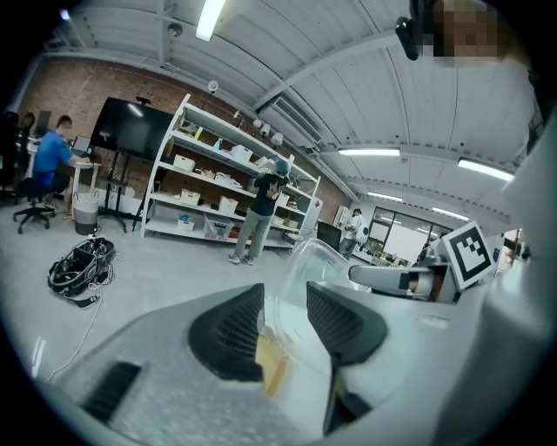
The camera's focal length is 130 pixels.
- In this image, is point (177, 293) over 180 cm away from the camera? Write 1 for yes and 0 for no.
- 0
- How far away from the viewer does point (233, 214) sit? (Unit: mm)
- 2114 mm
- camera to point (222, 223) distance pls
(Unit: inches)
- 74.0 in
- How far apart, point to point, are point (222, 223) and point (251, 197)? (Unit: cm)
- 110.6 cm
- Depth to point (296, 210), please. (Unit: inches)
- 117.1 in
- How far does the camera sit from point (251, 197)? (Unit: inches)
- 111.0 in
